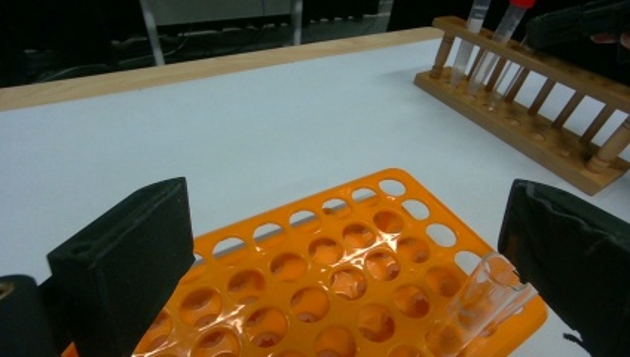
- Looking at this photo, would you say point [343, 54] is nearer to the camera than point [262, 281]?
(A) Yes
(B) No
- B
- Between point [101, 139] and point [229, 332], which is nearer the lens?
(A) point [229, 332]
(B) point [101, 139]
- A
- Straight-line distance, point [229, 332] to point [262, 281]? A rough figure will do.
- 1 inch.
